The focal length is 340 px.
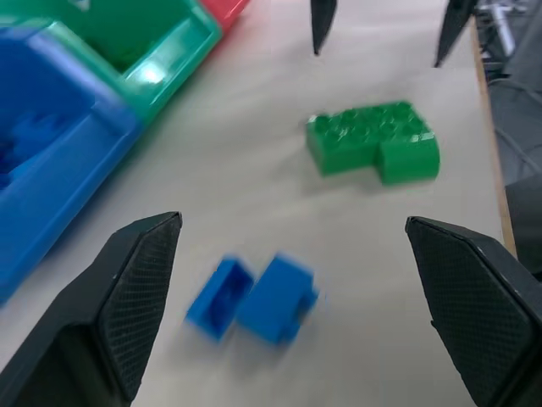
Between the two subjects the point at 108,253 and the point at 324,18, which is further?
the point at 324,18

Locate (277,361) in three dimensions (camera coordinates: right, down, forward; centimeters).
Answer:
(0.3, 6.1, 12.9)

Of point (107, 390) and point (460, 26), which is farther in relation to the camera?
point (460, 26)

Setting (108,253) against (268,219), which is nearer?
(108,253)

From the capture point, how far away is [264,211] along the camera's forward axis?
0.178 meters

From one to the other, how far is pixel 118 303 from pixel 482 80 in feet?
0.900

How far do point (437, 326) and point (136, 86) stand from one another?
19.0cm

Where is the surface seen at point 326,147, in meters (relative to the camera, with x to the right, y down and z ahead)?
(0.030, -0.031, 0.183)

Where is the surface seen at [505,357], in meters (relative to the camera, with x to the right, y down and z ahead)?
(0.044, 0.028, 0.062)

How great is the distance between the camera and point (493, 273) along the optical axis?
0.067 metres

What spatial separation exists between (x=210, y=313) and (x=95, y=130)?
0.363 feet

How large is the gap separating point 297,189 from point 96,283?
13.4cm

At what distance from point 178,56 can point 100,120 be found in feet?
0.263

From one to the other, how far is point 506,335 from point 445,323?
0.064 ft

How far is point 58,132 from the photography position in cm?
18.3

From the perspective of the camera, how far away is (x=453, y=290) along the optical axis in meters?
0.078

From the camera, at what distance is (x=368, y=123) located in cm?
19.3

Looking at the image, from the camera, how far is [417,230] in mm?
97

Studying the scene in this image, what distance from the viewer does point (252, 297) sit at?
133 millimetres

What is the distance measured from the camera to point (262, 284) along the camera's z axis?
0.136m

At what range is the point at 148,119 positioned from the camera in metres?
0.195

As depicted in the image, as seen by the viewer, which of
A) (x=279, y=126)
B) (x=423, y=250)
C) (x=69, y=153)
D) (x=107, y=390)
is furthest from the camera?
(x=279, y=126)

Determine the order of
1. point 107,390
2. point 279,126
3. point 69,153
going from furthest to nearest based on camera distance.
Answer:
point 279,126 → point 69,153 → point 107,390
